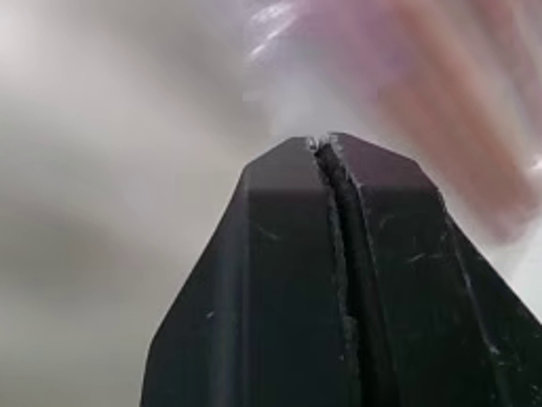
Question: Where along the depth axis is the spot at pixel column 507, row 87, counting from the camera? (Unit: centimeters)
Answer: Depth: 15.1 cm.

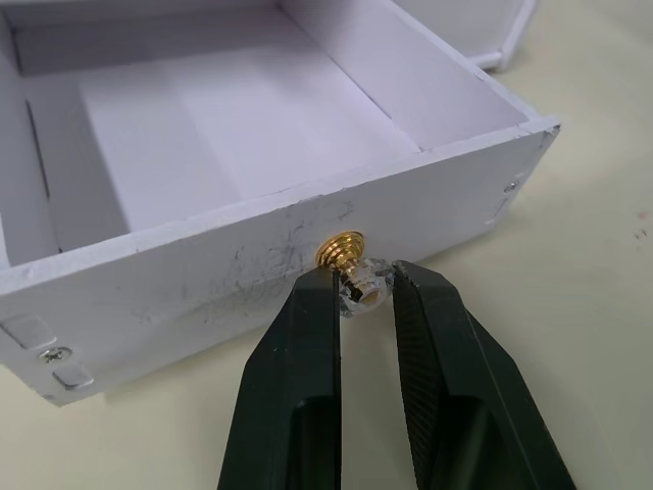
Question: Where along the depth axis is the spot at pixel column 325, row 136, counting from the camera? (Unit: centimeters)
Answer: Depth: 16.6 cm.

